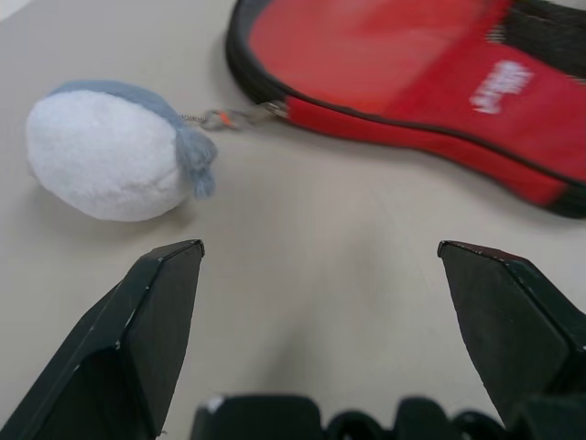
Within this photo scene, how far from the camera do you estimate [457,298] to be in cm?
9.5

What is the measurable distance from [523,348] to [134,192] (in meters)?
0.139

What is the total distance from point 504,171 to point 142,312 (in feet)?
0.589

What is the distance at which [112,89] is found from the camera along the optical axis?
0.154 m

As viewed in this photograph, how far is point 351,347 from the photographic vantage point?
13.7 cm

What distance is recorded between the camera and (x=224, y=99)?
8.44 inches

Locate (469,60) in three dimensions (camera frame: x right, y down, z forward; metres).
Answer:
(0.102, -0.093, 0.208)

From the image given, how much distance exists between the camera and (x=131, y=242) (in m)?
0.172

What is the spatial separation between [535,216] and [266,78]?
0.153 m

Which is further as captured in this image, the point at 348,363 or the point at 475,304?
the point at 348,363

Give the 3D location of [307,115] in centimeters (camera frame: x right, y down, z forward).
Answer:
(0.8, -5.6, 19.2)

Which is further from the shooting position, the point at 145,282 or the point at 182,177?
the point at 182,177

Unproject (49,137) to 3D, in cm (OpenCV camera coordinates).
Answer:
(-9.6, -3.3, 14.2)

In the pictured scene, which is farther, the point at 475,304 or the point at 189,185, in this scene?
the point at 189,185

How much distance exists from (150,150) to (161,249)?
0.231 feet

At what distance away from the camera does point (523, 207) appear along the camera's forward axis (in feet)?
0.569

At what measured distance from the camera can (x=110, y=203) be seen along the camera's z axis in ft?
0.489

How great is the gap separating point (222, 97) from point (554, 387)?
0.671 ft

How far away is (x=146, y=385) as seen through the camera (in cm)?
6.4

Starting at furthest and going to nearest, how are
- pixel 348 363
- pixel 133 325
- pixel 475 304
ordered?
1. pixel 348 363
2. pixel 475 304
3. pixel 133 325

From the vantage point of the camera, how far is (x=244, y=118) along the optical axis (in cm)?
20.6

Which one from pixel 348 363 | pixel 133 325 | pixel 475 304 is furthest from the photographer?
pixel 348 363

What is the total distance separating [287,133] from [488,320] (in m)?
0.148
